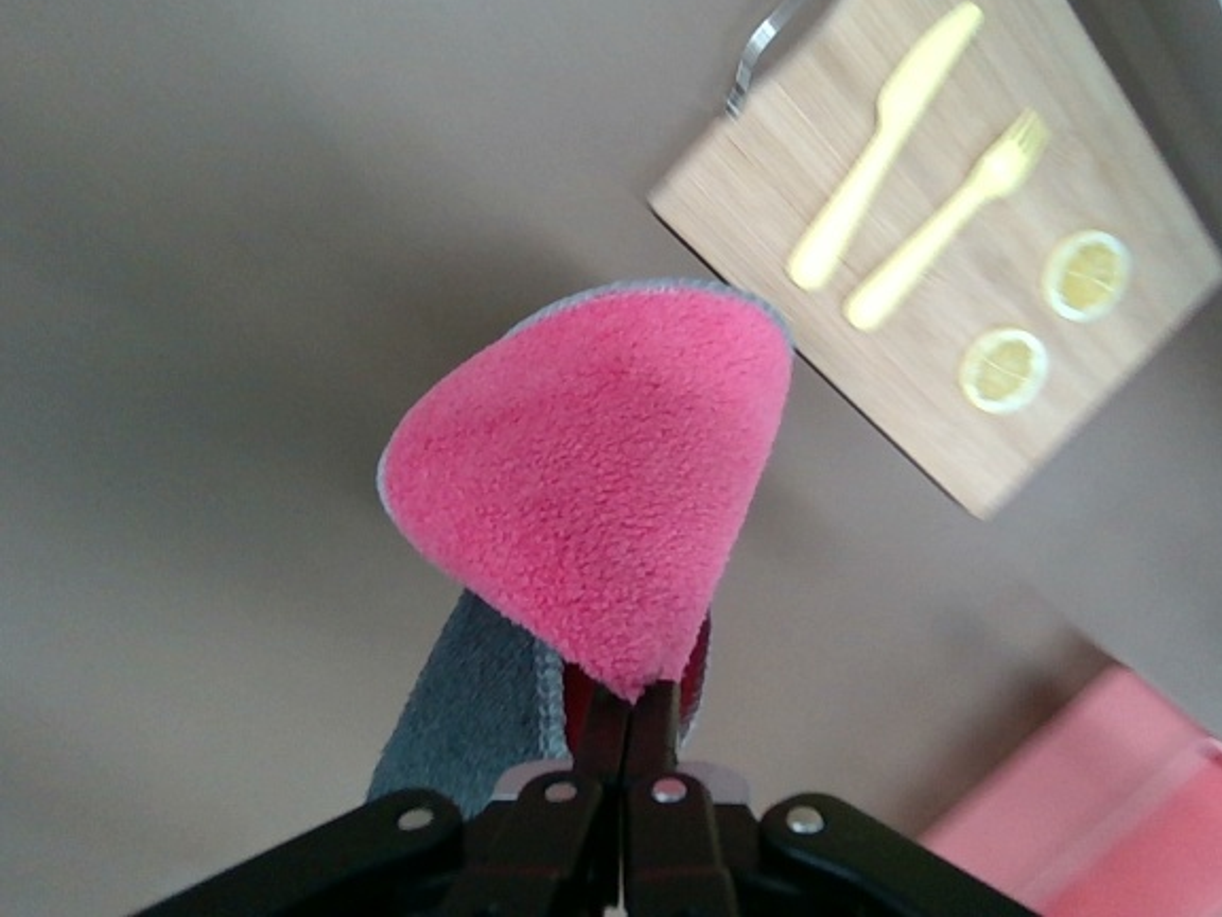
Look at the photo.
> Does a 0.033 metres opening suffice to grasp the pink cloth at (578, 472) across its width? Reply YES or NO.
NO
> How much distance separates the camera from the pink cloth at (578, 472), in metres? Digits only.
0.165
